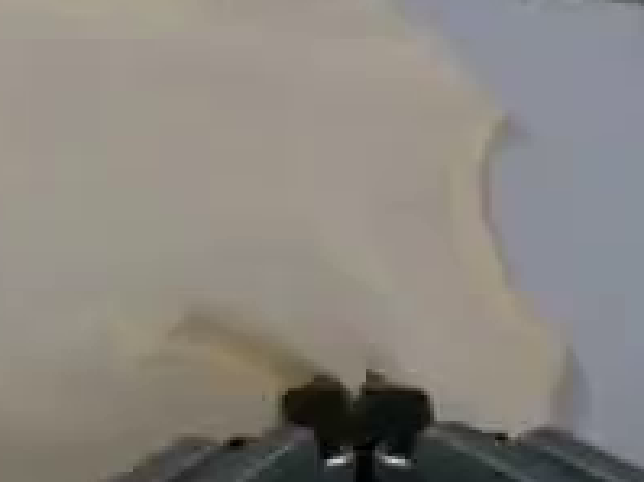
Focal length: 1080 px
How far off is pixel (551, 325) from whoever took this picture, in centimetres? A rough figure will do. 44 cm.
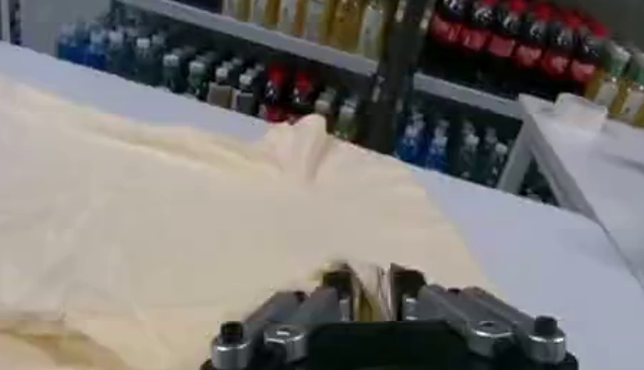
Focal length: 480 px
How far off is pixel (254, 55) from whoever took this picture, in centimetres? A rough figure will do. 147 cm.
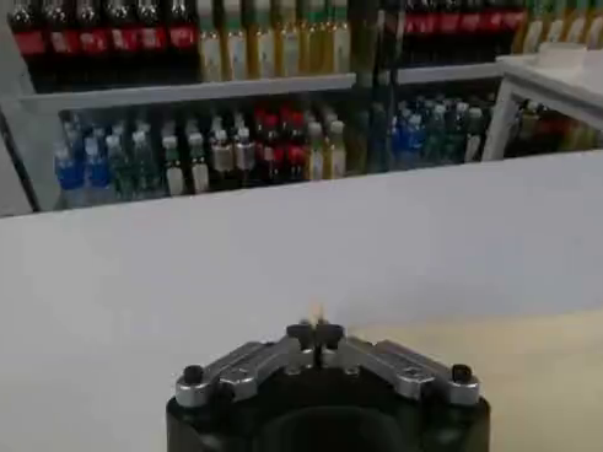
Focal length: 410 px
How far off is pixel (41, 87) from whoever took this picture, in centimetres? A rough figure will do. 101 cm.
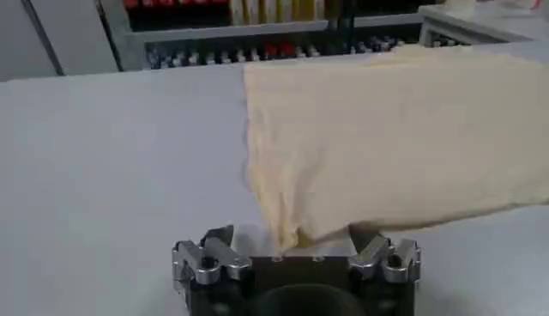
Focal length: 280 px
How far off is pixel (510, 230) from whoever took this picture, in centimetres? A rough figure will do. 23 cm.
